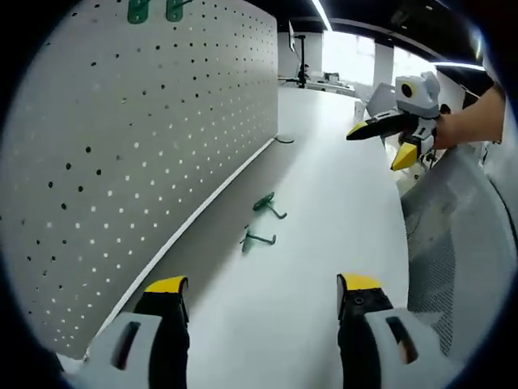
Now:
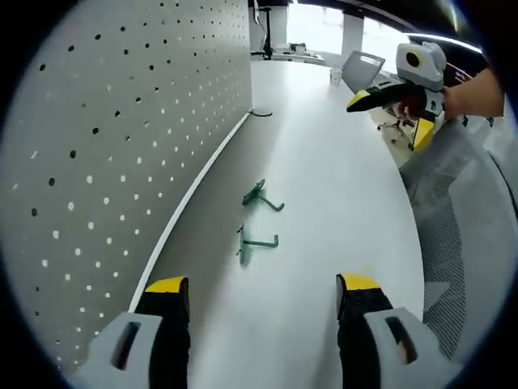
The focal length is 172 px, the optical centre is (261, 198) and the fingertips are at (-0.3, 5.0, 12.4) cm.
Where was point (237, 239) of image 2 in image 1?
[244, 234]
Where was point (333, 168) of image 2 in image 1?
[338, 189]
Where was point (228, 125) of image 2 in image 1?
[253, 147]
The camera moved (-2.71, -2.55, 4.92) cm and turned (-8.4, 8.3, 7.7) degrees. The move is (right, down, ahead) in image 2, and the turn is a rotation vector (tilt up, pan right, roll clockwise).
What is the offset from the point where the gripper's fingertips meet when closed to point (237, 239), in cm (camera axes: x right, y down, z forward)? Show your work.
In image 1: (244, 234)
Lens distortion: small
Without the rotation = (244, 234) rotated by (8.4, -8.3, -7.7) degrees = (222, 212)
Disparity in y = 212 - 239 = -27 px
Pixels from centre = 212 - 198 = 14 px
Depth = (focal length * move down - pixels from centre * move ahead) / disparity = (172 * (-2.55) - 14 * 4.92) / (-27) = (-438.6 - 68.88) / (-27) = -507.48 / (-27) = 18.8 cm
Right of the camera = (x - centre x) * depth / focal length = (237 - 261) * 18.8 / 172 = -2.6 cm
Down from the camera = (y - centre y) * depth / focal length = (239 - 198) * 18.8 / 172 = 4.5 cm
From the fingertips = (right, down, depth) - fingertips = (-2.6, 4.5, 18.8) - (-0.3, 5.0, 12.4) = (-2.3, -0.5, 6.4) cm
Would closing now pinch that exact spot? no
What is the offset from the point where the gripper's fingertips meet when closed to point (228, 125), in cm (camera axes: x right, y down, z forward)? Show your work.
In image 1: (253, 147)
Lens distortion: too large to triangulate
Depth ~ 30.4 cm
Right of the camera ~ -6.2 cm
Down from the camera ~ -14.0 cm
From the fingertips = (right, down, depth) - fingertips = (-6.2, -14.0, 30.4) - (-0.3, 5.0, 12.4) = (-5.9, -19.0, 18.0) cm
Would closing now pinch that exact spot? no
